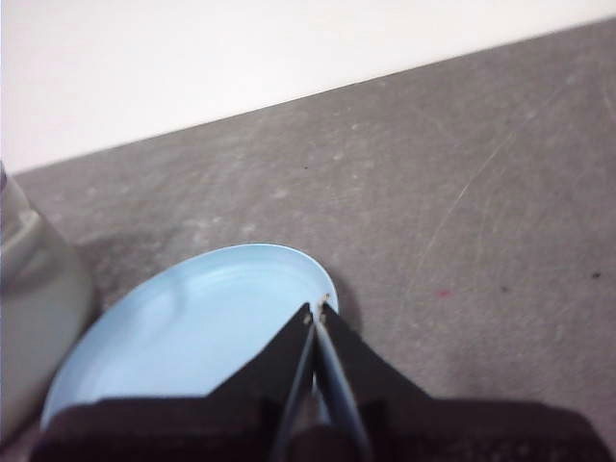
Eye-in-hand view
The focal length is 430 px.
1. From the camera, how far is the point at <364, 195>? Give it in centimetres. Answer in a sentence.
It's roughly 42.4 cm from the lens.
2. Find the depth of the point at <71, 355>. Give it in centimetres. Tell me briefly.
31.4 cm, roughly.
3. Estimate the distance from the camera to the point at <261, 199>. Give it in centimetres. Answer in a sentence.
It's roughly 48.4 cm from the lens.
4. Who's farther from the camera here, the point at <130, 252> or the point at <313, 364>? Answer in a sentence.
It would be the point at <130, 252>.
